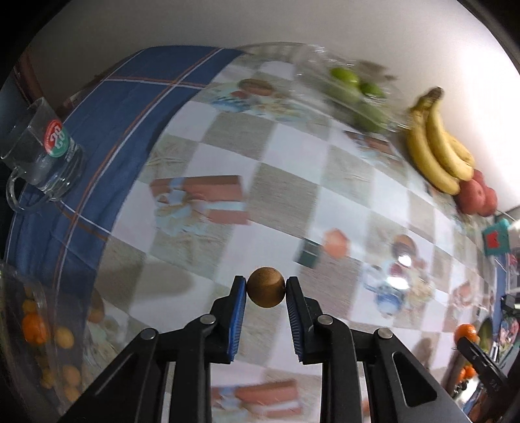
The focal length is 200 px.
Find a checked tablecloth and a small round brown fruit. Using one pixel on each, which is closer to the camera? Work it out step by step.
Checked tablecloth: at (292, 182), depth ≈ 19.7 cm
Small round brown fruit: at (266, 286), depth ≈ 11.0 cm
Comparison: 11.0 < 19.7
Answer: small round brown fruit
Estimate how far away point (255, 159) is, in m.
0.197
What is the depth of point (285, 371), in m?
0.149
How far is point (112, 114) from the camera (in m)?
0.192
